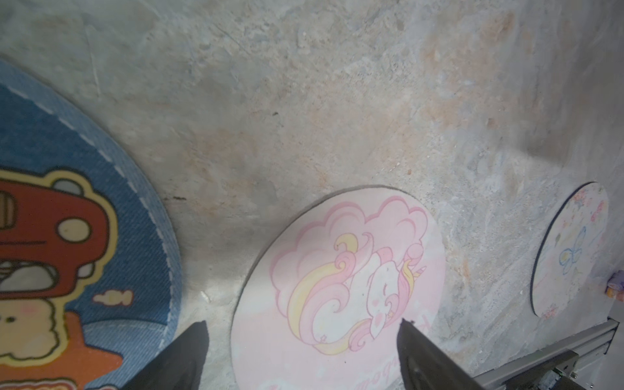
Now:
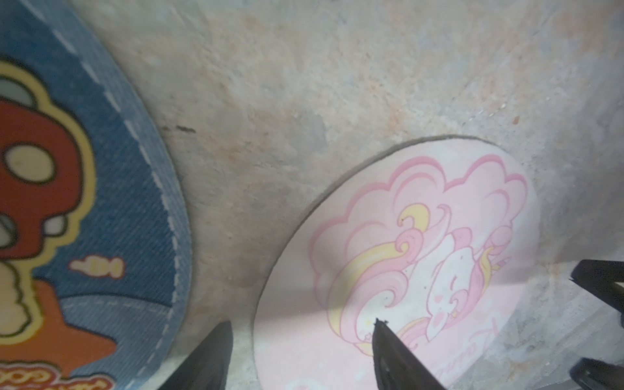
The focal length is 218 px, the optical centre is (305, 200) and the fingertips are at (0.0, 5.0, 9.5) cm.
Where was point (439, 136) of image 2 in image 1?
[356, 187]
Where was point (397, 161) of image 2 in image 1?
[328, 206]
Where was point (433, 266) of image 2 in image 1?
[366, 277]
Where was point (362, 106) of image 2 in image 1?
[300, 173]
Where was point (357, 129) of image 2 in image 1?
[297, 187]
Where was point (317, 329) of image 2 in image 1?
[281, 335]
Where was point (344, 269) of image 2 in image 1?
[298, 285]
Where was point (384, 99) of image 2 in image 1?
[314, 167]
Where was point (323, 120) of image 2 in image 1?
[273, 184]
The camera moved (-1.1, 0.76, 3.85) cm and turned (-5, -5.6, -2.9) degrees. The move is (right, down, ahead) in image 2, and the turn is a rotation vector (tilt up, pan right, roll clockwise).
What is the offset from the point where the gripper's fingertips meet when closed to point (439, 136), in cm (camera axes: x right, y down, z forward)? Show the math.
Same point in image 1: (356, 187)
Lens distortion: small
Without the rotation = (356, 187) rotated by (5, 5.6, 2.9) degrees = (381, 170)
Parallax in x = 381 − 439 = -58 px
Pixels from centre = 381 − 305 = 76 px
Depth = (focal length × move right − pixels from centre × move ahead) / parallax = (218 × (-1.1) − 76 × 3.85) / (-58) = (-239.8 − 292.6) / (-58) = -532.4 / (-58) = 9.2 cm
Right of the camera ≈ 5.6 cm
Down from the camera ≈ -2.5 cm
From the fingertips = (right, down, depth) − fingertips = (5.6, -2.5, 9.2) − (0.0, 5.0, 9.5) = (5.6, -7.5, -0.3) cm
Between the fingers? no
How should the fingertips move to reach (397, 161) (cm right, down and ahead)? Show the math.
Same point in image 1: (328, 206)
Lens distortion: small
Without the rotation = (328, 206) rotated by (5, 5.6, 2.9) degrees = (350, 189)
Parallax in x = 350 − 397 = -47 px
Pixels from centre = 350 − 305 = 45 px
Depth = (focal length × move right − pixels from centre × move ahead) / parallax = (218 × (-1.1) − 45 × 3.85) / (-47) = (-239.8 − 173.25) / (-47) = -413.05 / (-47) = 8.8 cm
Right of the camera = (x − centre x) × depth / focal length = (397 − 305) × 8.8 / 218 = 3.7 cm
Down from the camera = (y − centre y) × depth / focal length = (161 − 200) × 8.8 / 218 = -1.6 cm
From the fingertips = (right, down, depth) − fingertips = (3.7, -1.6, 8.8) − (0.0, 5.0, 9.5) = (3.7, -6.6, -0.7) cm
Between the fingers? no
